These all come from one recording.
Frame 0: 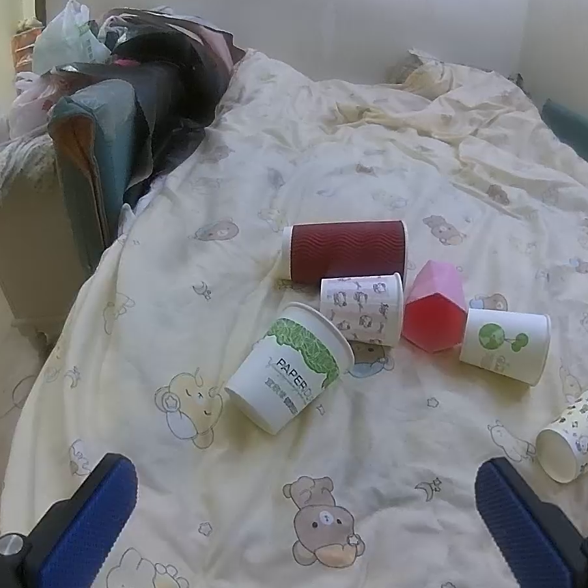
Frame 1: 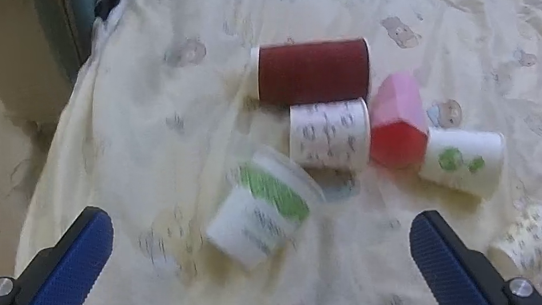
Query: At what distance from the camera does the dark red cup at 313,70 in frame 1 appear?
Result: It's about 36.2 cm away.
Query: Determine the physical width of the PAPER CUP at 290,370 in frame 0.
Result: Approximately 6.0 cm.
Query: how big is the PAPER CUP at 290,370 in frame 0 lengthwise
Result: Estimated 9.0 cm.
